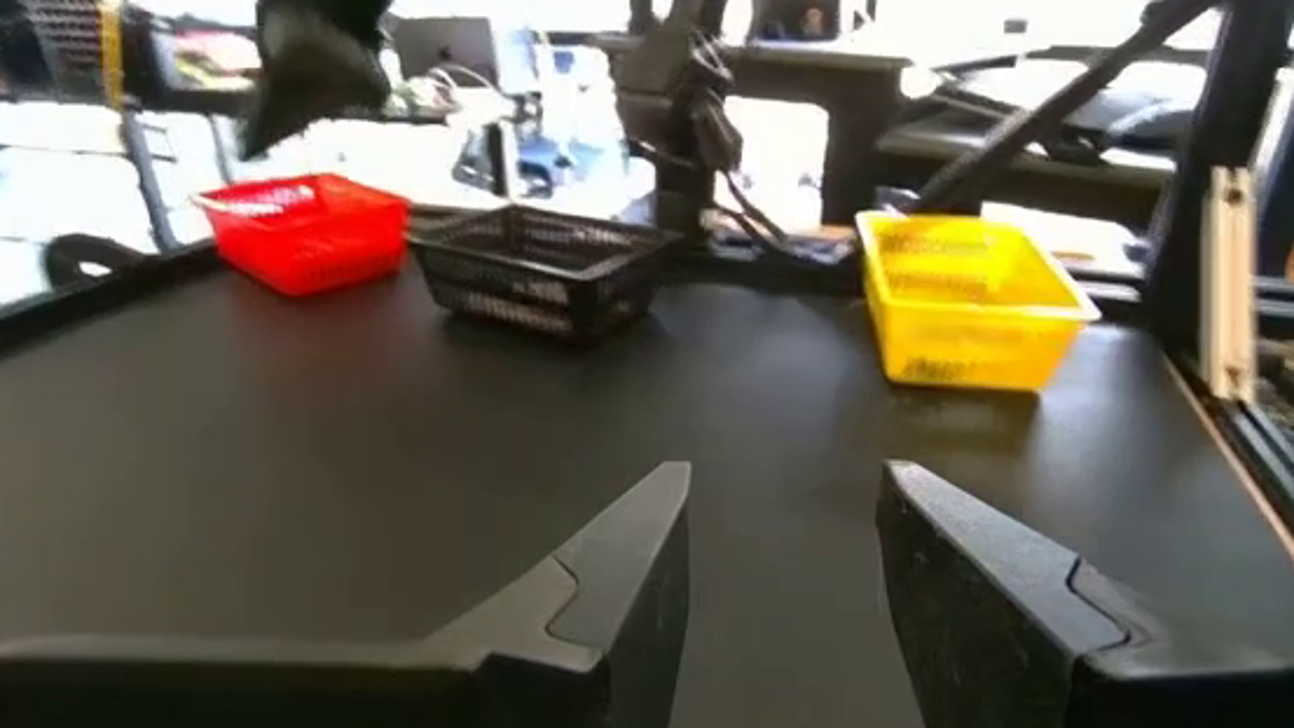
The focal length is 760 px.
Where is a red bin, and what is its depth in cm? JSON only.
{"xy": [307, 228], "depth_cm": 53.9}
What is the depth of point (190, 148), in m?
3.343
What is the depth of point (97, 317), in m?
0.515
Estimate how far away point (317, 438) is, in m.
0.385
